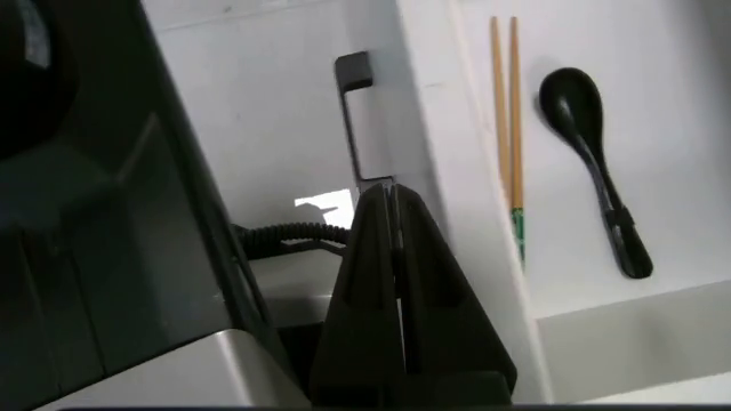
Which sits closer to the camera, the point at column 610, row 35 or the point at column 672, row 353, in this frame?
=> The point at column 672, row 353.
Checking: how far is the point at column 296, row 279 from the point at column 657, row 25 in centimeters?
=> Roughly 40.0 cm.
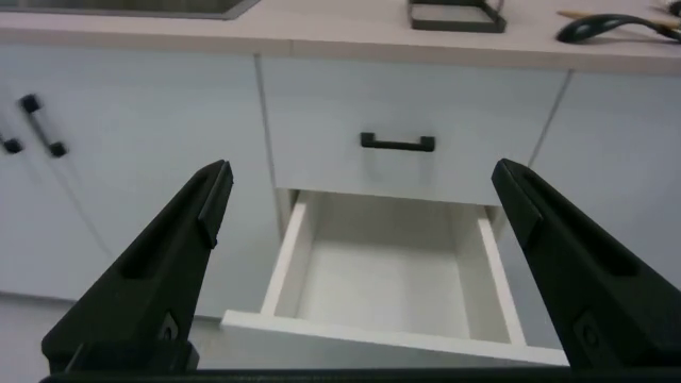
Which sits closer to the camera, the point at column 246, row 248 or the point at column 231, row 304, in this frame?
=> The point at column 246, row 248.
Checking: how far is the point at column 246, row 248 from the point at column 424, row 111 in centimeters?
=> Roughly 40.6 cm.
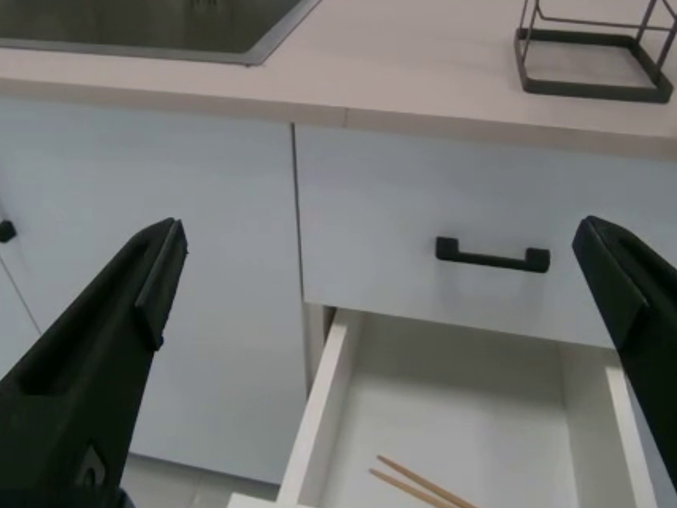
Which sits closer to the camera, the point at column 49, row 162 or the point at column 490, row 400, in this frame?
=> The point at column 49, row 162.
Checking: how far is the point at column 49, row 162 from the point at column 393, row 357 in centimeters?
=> Roughly 47.7 cm.
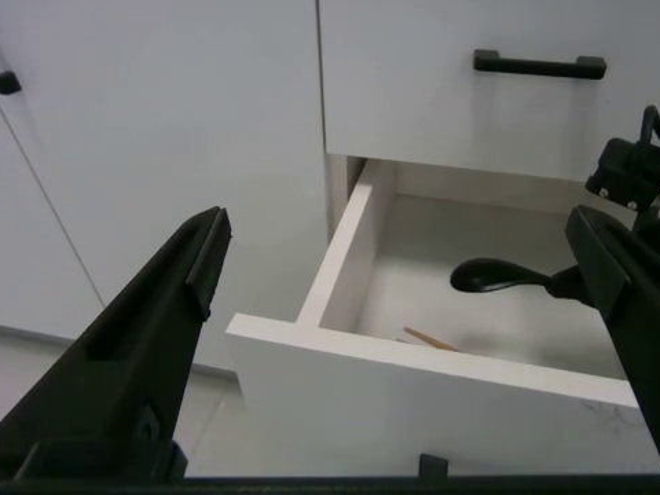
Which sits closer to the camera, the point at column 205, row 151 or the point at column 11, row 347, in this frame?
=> The point at column 205, row 151.
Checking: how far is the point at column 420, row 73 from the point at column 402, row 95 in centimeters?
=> Roughly 2.5 cm.
